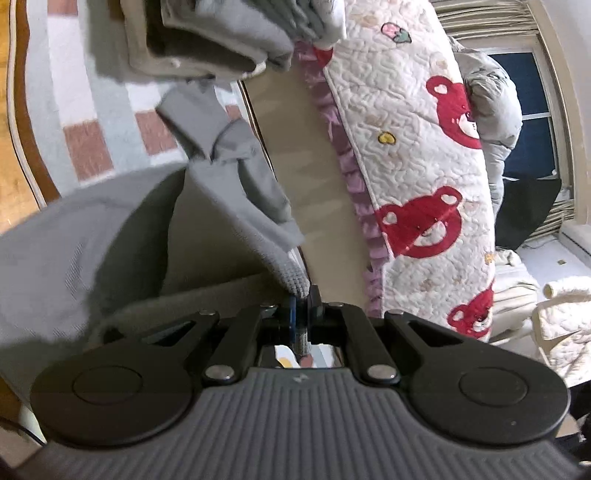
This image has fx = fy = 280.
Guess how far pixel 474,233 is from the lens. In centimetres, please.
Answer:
Approximately 66.7 centimetres
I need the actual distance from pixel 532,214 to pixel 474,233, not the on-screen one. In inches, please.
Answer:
Approximately 90.8 inches
